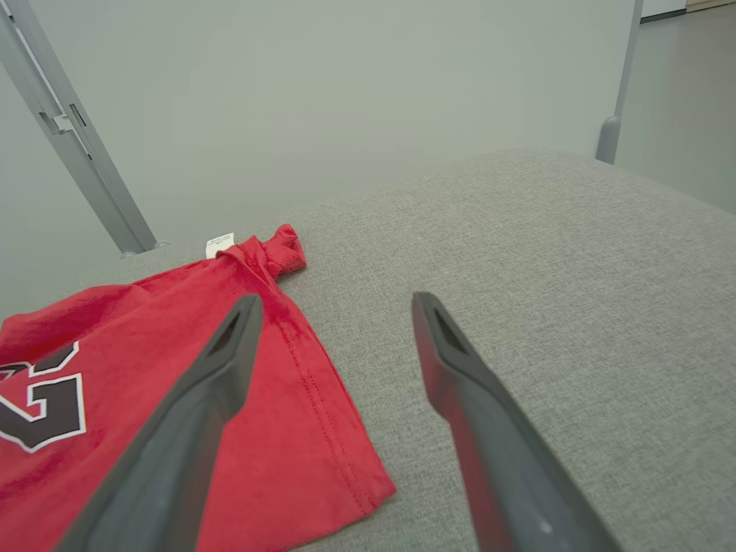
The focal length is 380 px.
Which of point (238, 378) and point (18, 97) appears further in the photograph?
point (18, 97)

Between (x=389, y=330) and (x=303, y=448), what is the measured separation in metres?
0.087

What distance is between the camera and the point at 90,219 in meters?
0.622

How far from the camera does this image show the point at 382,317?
0.245m

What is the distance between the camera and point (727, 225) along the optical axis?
288 millimetres

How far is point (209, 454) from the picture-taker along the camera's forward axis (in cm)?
6.9

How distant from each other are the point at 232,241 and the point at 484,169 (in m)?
0.277

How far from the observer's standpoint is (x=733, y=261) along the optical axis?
257mm

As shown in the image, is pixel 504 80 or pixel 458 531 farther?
pixel 504 80

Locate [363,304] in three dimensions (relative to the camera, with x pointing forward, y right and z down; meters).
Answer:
(0.257, -0.004, 0.020)

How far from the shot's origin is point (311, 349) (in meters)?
0.223

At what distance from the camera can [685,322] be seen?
0.728 feet

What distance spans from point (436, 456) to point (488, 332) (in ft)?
0.266

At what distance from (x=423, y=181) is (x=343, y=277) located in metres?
0.191

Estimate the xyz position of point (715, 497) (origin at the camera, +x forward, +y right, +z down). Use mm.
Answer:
(154, 134, 86)

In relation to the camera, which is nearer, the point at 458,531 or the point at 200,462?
the point at 200,462

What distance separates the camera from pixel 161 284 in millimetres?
295

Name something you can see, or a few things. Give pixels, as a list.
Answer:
- white tag [220,244]
